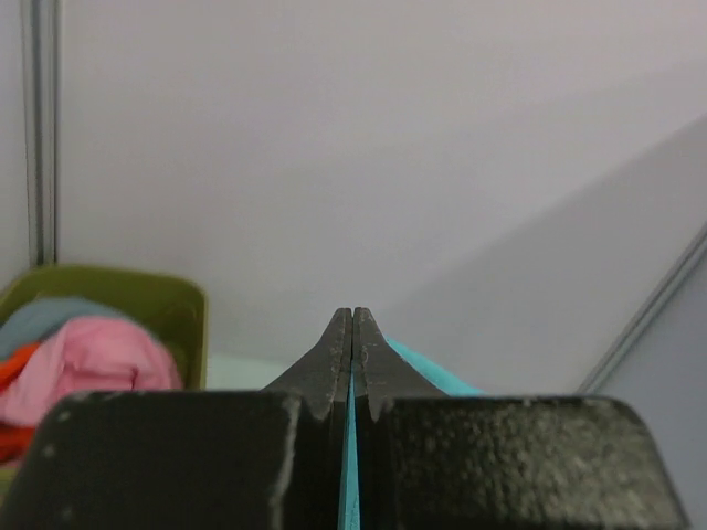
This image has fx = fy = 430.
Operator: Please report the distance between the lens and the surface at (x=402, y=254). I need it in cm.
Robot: 81.7 cm
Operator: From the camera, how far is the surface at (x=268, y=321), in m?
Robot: 0.850 m
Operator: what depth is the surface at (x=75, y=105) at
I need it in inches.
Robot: 24.0 in
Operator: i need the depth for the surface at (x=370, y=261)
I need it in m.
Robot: 0.814 m
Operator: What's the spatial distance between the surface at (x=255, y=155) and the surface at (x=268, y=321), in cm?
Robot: 33.4 cm
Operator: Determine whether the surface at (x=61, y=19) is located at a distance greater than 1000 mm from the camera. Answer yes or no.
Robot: no
